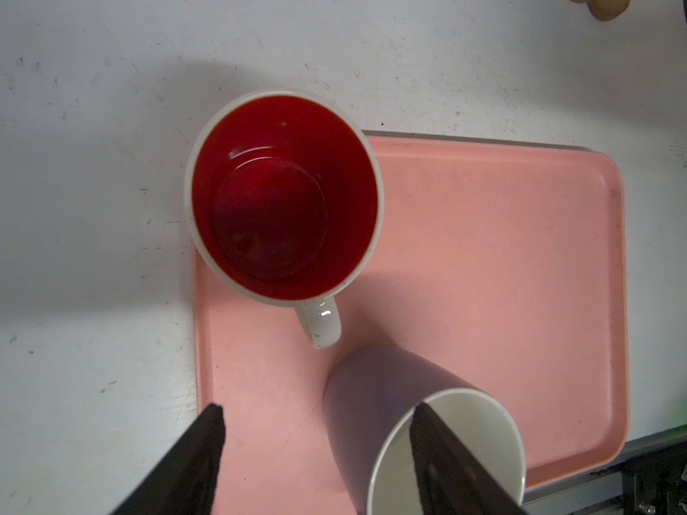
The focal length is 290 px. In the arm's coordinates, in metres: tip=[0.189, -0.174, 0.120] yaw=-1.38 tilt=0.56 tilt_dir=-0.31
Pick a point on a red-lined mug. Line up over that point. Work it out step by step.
Red-lined mug: pixel (284, 196)
Going straight down, the gripper lands at: (270, 333)
Error right in the image ≈ 0.008 m
Error up in the image ≈ 0.087 m
Image right, in the arm's axes = (cos(yaw), sin(yaw)) = (cos(-1.38), sin(-1.38)) = (0.190, -0.982)
Image up, in the arm's axes = (-sin(yaw), cos(yaw)) = (0.982, 0.190)
Move = error right × image right + error up × image up = 0.008 × (0.190, -0.982) + 0.087 × (0.982, 0.190) = (0.087, 0.009) m
Goal = tip + move = (0.189, -0.174) + (0.087, 0.009) = (0.276, -0.165) m
Length of the move = √(0.087² + 0.009²) = 0.087 m
Lined up before moving (within 0.02 m)? 0.087 ≥ 0.02, so no
